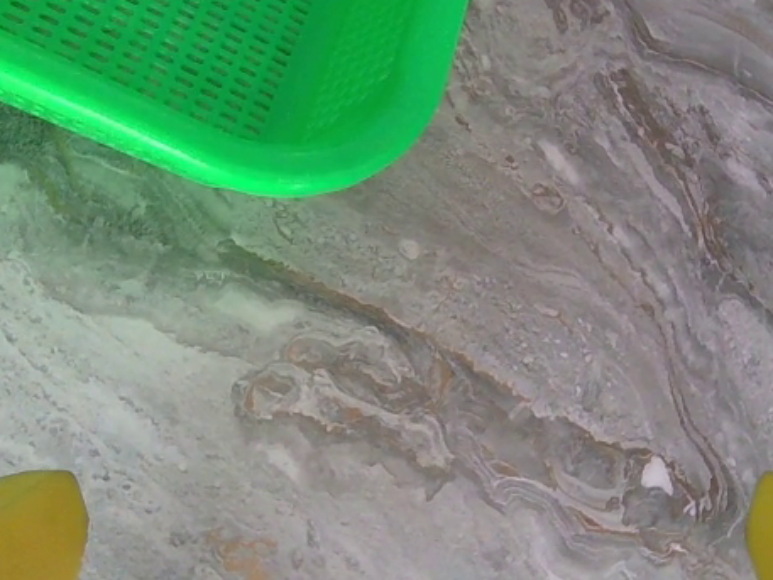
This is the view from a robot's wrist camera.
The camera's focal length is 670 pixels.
**Question:** Tell me whether the green basket at (237, 17) is left or right of the end effector.
**Answer:** Left

**Question:** How much further along its pointing direction must the tool tip go to reach the level of the green basket at (237, 17)? Round it.
**Answer:** About 0.26 meters

**Question:** From the wrist camera's point of view, how high or low is the green basket at (237, 17) relative to the gripper's aim? Round it.
**Answer:** Up by 0.04 meters

